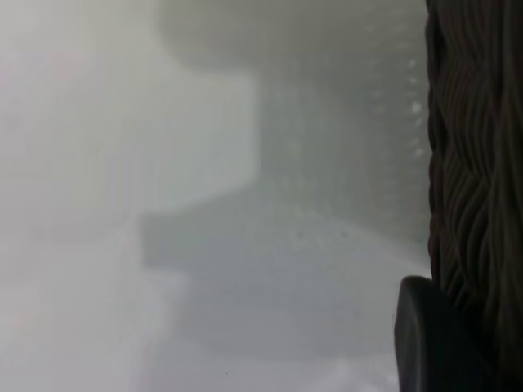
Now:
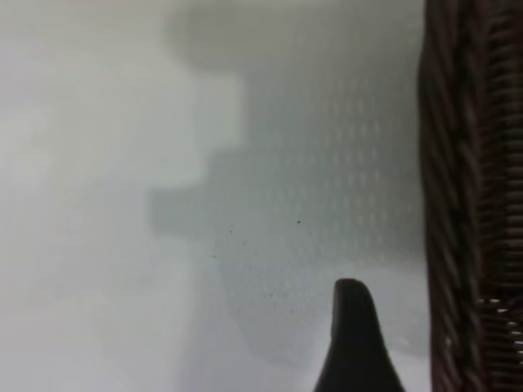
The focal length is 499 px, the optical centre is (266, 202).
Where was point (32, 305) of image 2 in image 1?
[48, 197]
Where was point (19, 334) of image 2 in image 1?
[15, 226]
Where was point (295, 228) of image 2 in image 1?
[399, 231]
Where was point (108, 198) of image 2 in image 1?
[199, 107]
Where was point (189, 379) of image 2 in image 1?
[197, 358]
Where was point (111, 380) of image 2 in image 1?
[104, 324]
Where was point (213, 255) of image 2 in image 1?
[291, 224]
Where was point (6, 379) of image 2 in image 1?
out of view
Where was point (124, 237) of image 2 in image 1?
[197, 161]
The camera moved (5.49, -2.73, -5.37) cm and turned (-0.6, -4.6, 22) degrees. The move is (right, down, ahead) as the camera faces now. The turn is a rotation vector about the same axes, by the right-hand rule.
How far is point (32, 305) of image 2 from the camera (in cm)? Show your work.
In image 1: (48, 197)
Lens distortion: small
Without the rotation = (48, 197) rotated by (0.6, 4.6, -22) degrees = (106, 264)
Parallax in x = 106 - 32 = 74 px
Pixels from centre = 106 - 266 = -160 px
Depth = (focal length × move right - pixels from centre × move ahead) / parallax = (499 × 5.49 - (-160) × (-5.37)) / 74 = (2739.51 - 859.2) / 74 = 1880.31 / 74 = 25.4 cm
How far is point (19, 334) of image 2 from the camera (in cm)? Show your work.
In image 1: (15, 226)
Lens distortion: small
Without the rotation = (15, 226) rotated by (0.6, 4.6, -22) degrees = (88, 302)
Parallax in x = 88 - 19 = 69 px
Pixels from centre = 88 - 266 = -178 px
Depth = (focal length × move right - pixels from centre × move ahead) / parallax = (499 × 5.49 - (-178) × (-5.37)) / 69 = (2739.51 - 955.86) / 69 = 1783.65 / 69 = 25.9 cm
